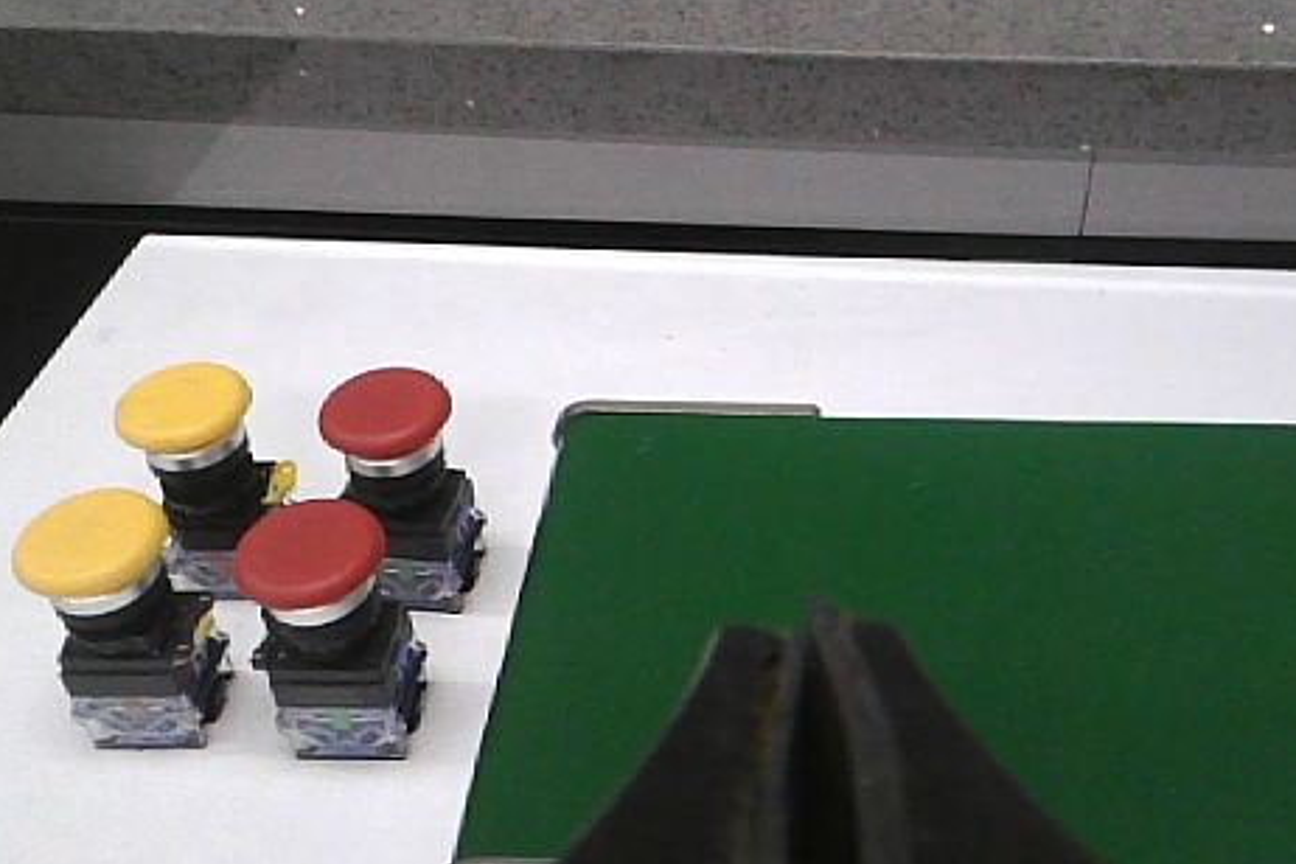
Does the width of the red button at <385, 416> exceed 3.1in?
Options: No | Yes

No

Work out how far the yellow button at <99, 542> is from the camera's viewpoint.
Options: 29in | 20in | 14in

14in

